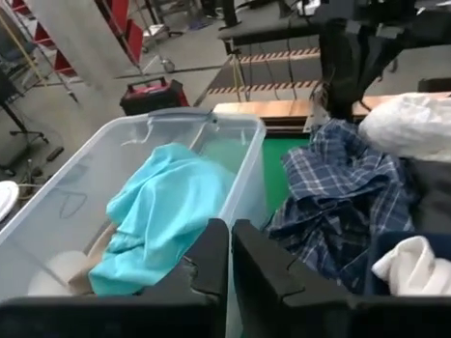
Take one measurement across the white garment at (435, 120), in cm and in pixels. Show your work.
True span ≈ 11.1 cm
Endpoints: (431, 159), (438, 100)
Apparent span = sqrt((438 - 431)^2 + (159 - 100)^2) = 59 px
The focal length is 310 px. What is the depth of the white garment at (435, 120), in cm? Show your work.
Distance = focal length * true span / apparent span = 310 * 11.1 / 59 = 58.3 cm
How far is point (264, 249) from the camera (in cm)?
7.9
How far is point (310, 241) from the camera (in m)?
0.465
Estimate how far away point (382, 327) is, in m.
0.035
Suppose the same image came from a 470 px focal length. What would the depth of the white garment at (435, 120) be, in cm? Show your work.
Distance = focal length * true span / apparent span = 470 * 11.1 / 59 = 88.4 cm
